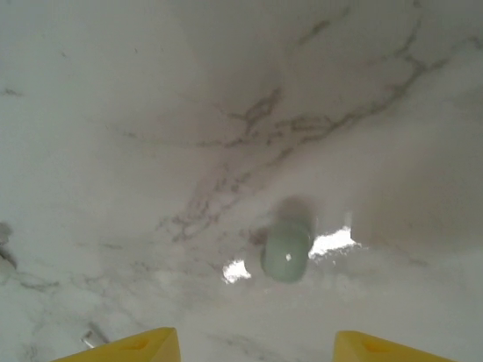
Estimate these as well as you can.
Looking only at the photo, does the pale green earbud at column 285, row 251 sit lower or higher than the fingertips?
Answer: In the photo, the pale green earbud at column 285, row 251 appears higher than the fingertips.
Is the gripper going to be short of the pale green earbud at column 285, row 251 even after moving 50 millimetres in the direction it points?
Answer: No
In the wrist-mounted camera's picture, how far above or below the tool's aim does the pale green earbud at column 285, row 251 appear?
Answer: The up/down move of the end effector in its own frame that lines it up with the pale green earbud at column 285, row 251 is 14 millimetres up.
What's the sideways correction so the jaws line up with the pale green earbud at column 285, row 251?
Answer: With respect to the gripper tips, the lateral displacement of the pale green earbud at column 285, row 251 is 8 millimetres to the right.
